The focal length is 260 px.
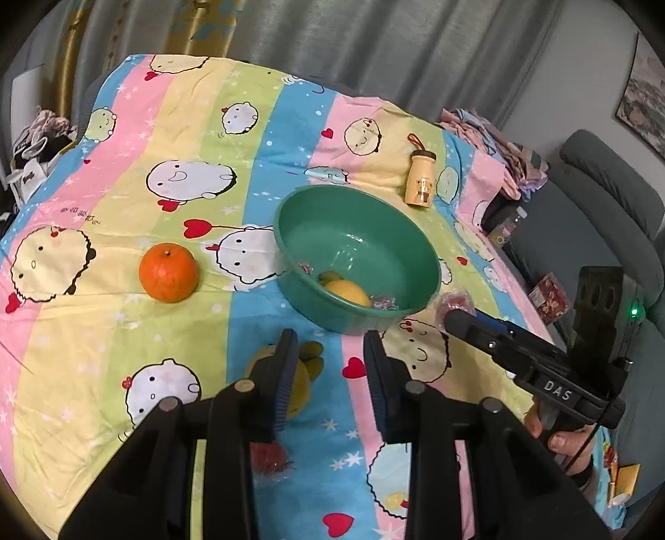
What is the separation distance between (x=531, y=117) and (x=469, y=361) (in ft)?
4.702

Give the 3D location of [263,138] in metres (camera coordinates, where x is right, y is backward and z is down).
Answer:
(-0.148, -0.486, -0.281)

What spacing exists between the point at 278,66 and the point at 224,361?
0.939 meters

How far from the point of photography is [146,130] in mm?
378

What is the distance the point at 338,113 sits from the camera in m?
0.508

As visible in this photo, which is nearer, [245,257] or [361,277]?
[245,257]

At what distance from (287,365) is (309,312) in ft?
0.553

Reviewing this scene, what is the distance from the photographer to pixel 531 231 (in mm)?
640

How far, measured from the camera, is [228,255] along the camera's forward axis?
303mm

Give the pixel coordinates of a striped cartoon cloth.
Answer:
(102, 334)

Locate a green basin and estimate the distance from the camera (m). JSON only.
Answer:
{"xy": [368, 241], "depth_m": 0.388}

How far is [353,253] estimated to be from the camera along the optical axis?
38.2 centimetres

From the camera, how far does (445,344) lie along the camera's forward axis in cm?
31.3

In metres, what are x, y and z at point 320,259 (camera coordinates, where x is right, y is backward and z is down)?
(-0.016, -0.351, -0.015)

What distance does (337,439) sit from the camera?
7.62 inches

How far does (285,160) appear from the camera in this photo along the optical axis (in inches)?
20.77

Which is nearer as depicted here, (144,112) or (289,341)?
(289,341)

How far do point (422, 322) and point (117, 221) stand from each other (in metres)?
0.451

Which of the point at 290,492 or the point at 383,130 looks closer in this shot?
the point at 290,492
